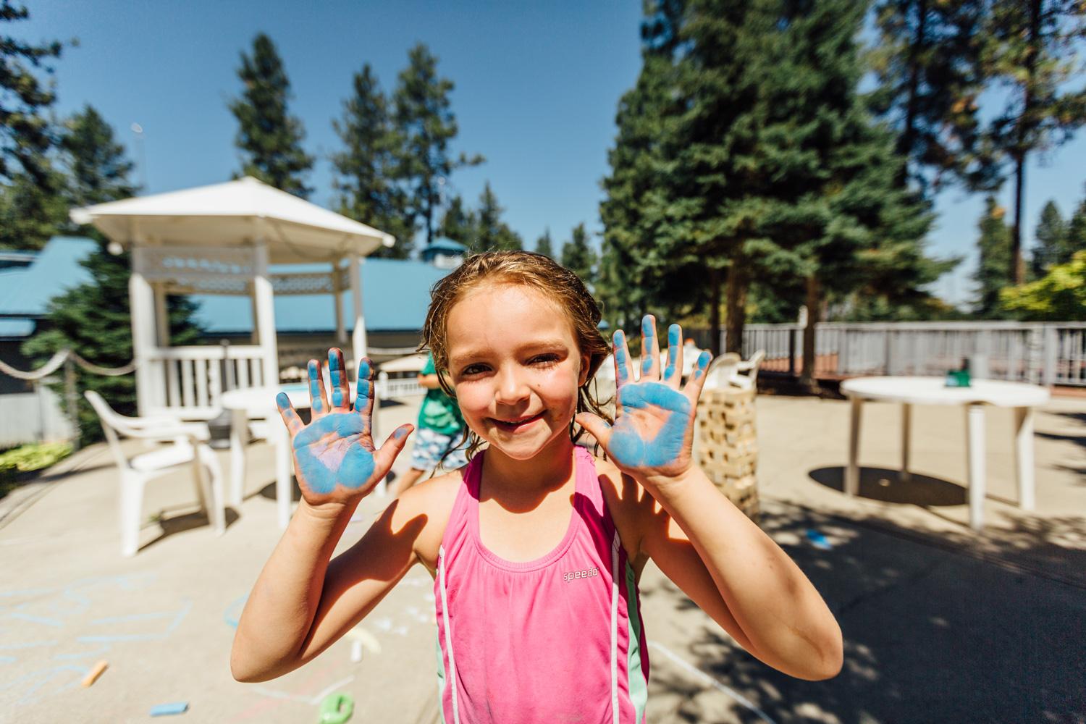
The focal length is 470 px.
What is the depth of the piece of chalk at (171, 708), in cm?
203.1
